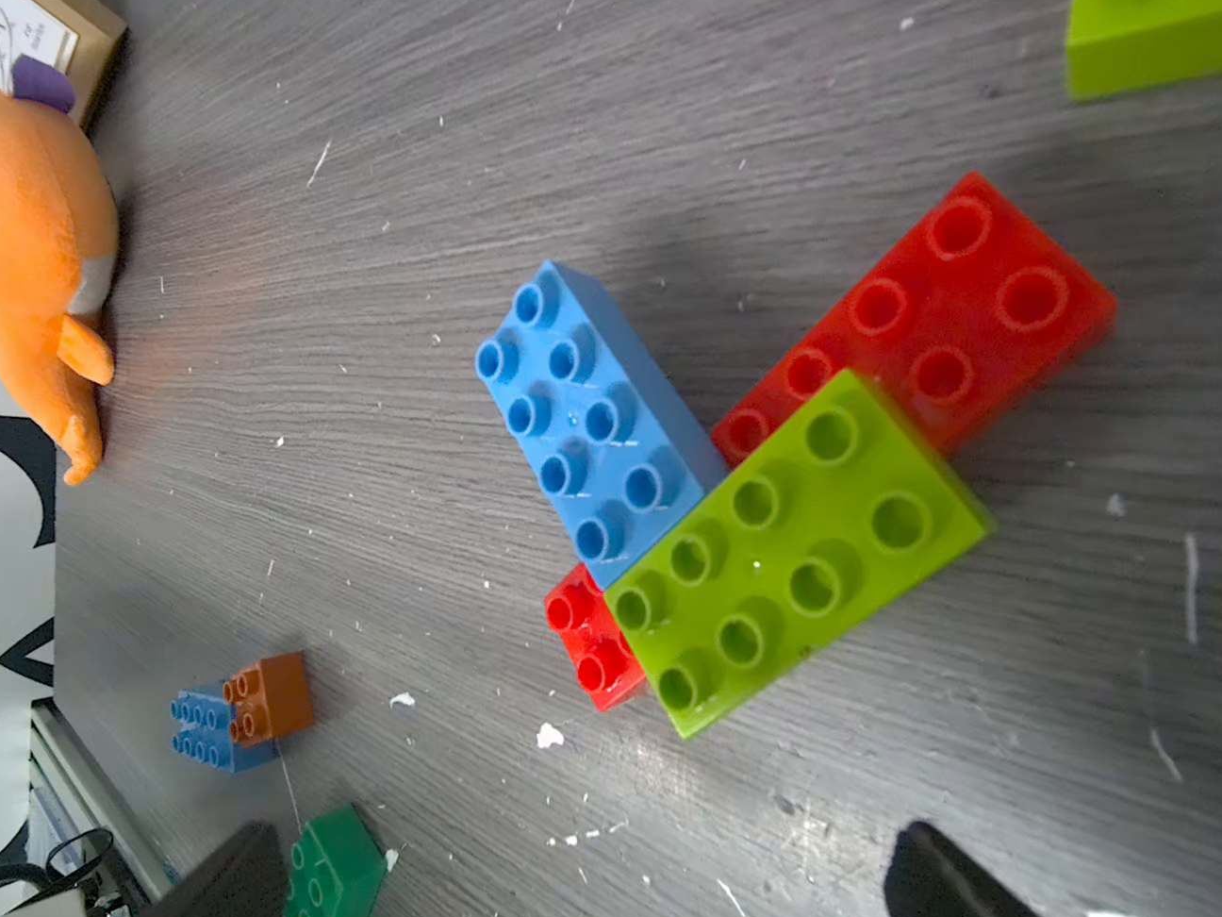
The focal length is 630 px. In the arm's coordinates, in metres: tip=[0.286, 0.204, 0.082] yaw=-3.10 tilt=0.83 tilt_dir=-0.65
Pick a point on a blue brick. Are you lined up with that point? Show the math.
Blue brick: pixel (620, 451)
Going straight down, the gripper lands at: (795, 729)
Offset right in the picture ≈ -0.020 m
Offset up in the picture ≈ 0.060 m
Picture right, in the arm's axes = (cos(yaw), sin(yaw)) = (cos(-3.10), sin(-3.10)) = (-0.999, -0.042)
Picture up, in the arm's axes = (-sin(yaw), cos(yaw)) = (0.042, -0.999)
Move = offset right × picture right + offset up × picture up = -0.020 × (-0.999, -0.042) + 0.060 × (0.042, -0.999) = (0.023, -0.059) m
Goal = tip + move = (0.286, 0.204) + (0.023, -0.059) = (0.309, 0.145) m
Length of the move = √(0.023² + (-0.059)²) = 0.063 m
Lined up (within 0.02 m)? 0.063 ≥ 0.02, so no
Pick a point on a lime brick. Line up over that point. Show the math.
Lime brick: pixel (847, 510)
Going straight down, the gripper lands at: (795, 729)
Offset right in the picture ≈ 0.026 m
Offset up in the picture ≈ 0.048 m
Picture right, in the arm's axes = (cos(yaw), sin(yaw)) = (cos(-3.10), sin(-3.10)) = (-0.999, -0.042)
Picture up, in the arm's axes = (-sin(yaw), cos(yaw)) = (0.042, -0.999)
Move = offset right × picture right + offset up × picture up = 0.026 × (-0.999, -0.042) + 0.048 × (0.042, -0.999) = (-0.024, -0.049) m
Goal = tip + move = (0.286, 0.204) + (-0.024, -0.049) = (0.262, 0.155) m
Length of the move = √((-0.024)² + (-0.049)²) = 0.055 m
Lined up already (within 0.02 m)? 0.055 ≥ 0.02, so no
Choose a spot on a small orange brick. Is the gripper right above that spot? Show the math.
Small orange brick: pixel (268, 691)
Going straight down, the gripper lands at: (795, 729)
Offset right in the picture ≈ -0.231 m
Offset up in the picture ≈ -0.027 m, ignoring height (the point only appears above the landing spot because of the viewpoint)
Picture right, in the arm's axes = (cos(yaw), sin(yaw)) = (cos(-3.10), sin(-3.10)) = (-0.999, -0.042)
Picture up, in the arm's axes = (-sin(yaw), cos(yaw)) = (0.042, -0.999)
Move = offset right × picture right + offset up × picture up = -0.231 × (-0.999, -0.042) + (-0.027) × (0.042, -0.999) = (0.230, 0.037) m
Goal = tip + move = (0.286, 0.204) + (0.230, 0.037) = (0.516, 0.241) m
Length of the move = √(0.230² + 0.037²) = 0.233 m
Lined up (within 0.02 m)? 0.233 ≥ 0.02, so no
